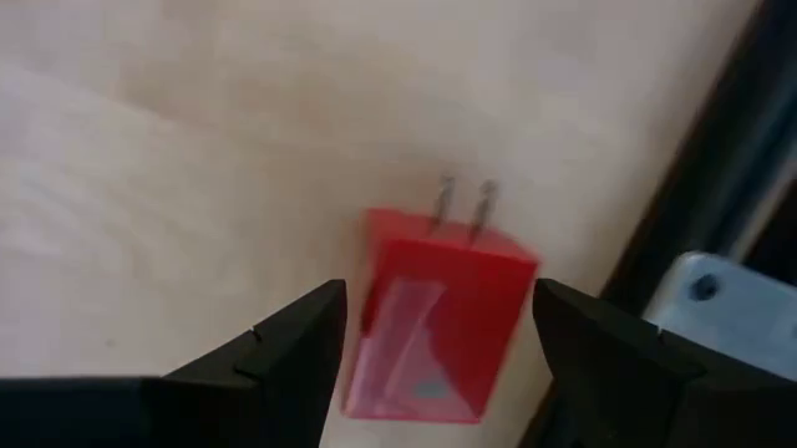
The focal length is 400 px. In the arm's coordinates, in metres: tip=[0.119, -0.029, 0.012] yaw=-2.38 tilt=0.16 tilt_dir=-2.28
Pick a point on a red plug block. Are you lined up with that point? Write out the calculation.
Red plug block: pixel (455, 273)
Going straight down, the gripper lands at: (438, 295)
Offset right in the image ≈ 0.004 m
Offset up in the image ≈ 0.007 m
Image right, in the arm's axes = (cos(yaw), sin(yaw)) = (cos(-2.38), sin(-2.38)) = (-0.724, -0.690)
Image up, in the arm's axes = (-sin(yaw), cos(yaw)) = (0.690, -0.724)
Move = offset right · image right + offset up · image up = 0.004 · (-0.724, -0.690) + 0.007 · (0.690, -0.724) = (0.002, -0.008) m
Target = tip + move = (0.119, -0.029) + (0.002, -0.008) = (0.121, -0.037) m
Distance to move = √(0.002² + (-0.008)²) = 0.008 m
Lined up (within 0.02 m)? 0.008 < 0.02, so yes
